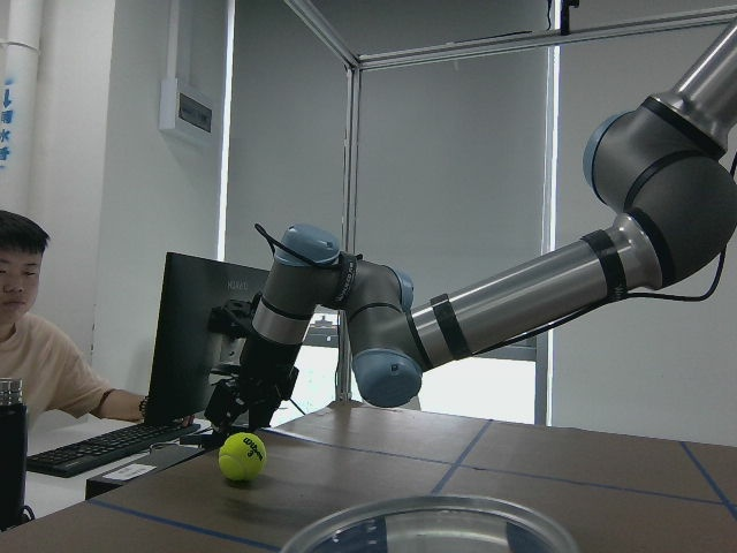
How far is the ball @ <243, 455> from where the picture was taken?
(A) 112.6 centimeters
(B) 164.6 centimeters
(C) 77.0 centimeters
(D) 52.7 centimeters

(C) 77.0 centimeters

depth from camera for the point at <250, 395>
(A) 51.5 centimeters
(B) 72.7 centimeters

(B) 72.7 centimeters

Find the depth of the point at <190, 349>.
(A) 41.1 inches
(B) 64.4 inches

(A) 41.1 inches

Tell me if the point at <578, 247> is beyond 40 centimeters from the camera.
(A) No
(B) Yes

(B) Yes

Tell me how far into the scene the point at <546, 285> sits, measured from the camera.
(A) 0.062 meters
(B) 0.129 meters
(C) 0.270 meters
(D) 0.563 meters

(D) 0.563 meters

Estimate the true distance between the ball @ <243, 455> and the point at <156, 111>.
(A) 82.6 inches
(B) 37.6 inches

(A) 82.6 inches

